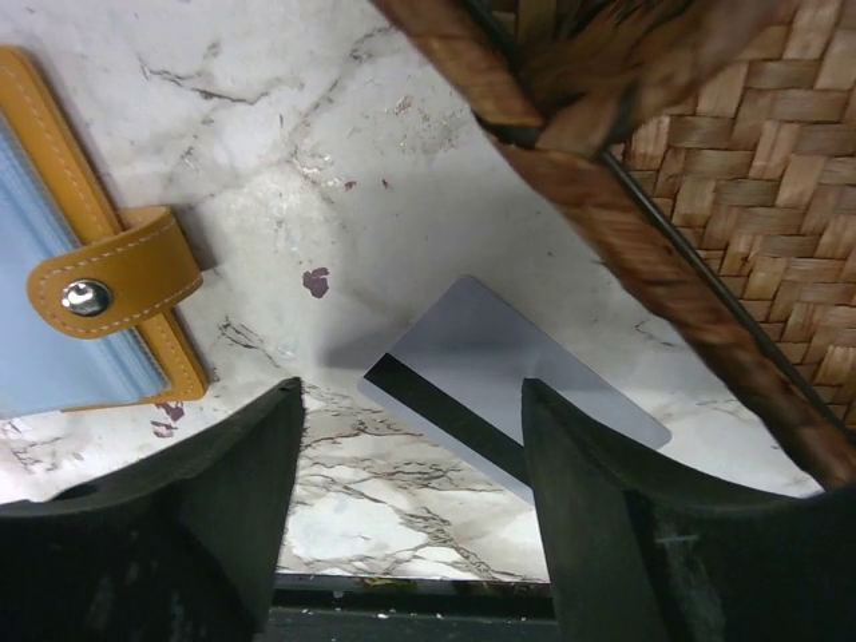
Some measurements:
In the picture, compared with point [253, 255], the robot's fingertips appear lower.
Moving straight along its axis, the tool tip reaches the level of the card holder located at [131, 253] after 0.012 meters.
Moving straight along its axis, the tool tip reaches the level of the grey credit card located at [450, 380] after 0.009 meters.
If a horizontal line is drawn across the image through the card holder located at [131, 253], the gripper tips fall below it.
